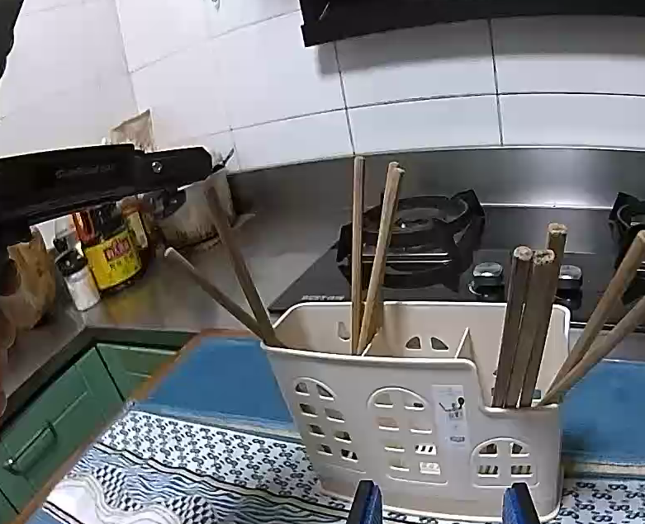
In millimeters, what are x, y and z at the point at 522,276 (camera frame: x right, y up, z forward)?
(74, -4, 181)

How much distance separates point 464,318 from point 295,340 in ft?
0.41

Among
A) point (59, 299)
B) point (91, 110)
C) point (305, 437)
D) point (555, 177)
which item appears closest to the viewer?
point (305, 437)

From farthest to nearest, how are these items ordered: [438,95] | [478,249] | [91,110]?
[91,110] → [438,95] → [478,249]

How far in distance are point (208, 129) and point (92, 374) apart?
26.48 inches

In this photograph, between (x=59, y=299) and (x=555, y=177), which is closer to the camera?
(x=555, y=177)

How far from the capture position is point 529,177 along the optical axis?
3.063ft

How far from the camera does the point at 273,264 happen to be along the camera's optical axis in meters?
0.95

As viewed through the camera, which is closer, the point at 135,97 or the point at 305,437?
the point at 305,437

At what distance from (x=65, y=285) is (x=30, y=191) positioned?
0.99 meters

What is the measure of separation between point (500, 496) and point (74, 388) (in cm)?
88.8

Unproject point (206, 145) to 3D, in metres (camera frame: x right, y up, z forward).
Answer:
(-0.318, 0.317, 1.324)

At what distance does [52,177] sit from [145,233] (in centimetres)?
107.3

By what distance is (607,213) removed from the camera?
846 mm

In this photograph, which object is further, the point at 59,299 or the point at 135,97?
the point at 135,97

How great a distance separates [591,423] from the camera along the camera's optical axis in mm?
373

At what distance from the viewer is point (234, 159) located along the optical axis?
4.254 feet

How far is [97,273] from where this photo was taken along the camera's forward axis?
105.3cm

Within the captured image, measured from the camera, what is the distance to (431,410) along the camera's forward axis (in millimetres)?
286

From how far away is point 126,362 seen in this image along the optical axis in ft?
3.10

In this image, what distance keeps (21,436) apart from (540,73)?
1.18m

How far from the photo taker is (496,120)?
0.95 m

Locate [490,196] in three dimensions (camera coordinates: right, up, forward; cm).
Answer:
(33.4, 14.0, 99.1)
